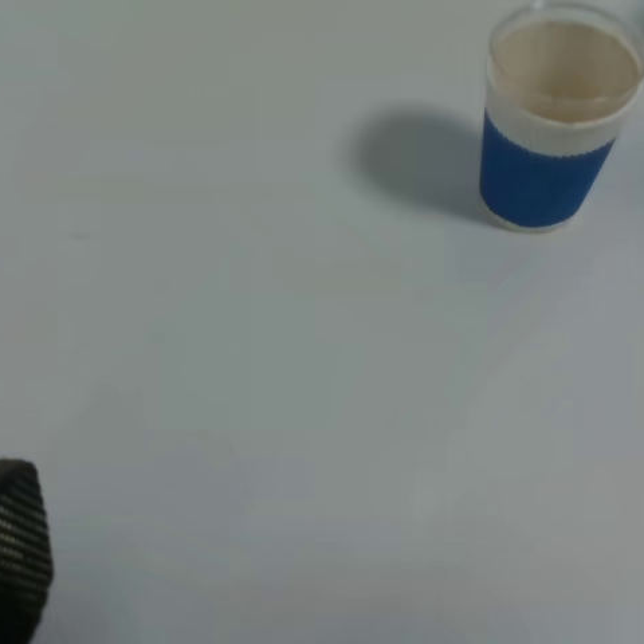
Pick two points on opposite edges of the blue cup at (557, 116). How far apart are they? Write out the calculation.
Physical span ≈ 6.2 cm
Opposite edges: (485, 111), (624, 121)
Span in pixels = √((624 - 485)² + (121 - 111)²) = 139 px
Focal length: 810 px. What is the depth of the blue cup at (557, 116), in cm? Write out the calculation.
Distance = focal length · physical span / span in pixels = 810 · 6.2 / 139 = 36.1 cm
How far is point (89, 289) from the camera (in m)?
0.416
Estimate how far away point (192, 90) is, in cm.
50.2
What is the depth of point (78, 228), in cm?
44.1
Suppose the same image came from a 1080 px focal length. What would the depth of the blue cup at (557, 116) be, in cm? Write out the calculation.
Distance = focal length · physical span / span in pixels = 1080 · 6.2 / 139 = 48.2 cm
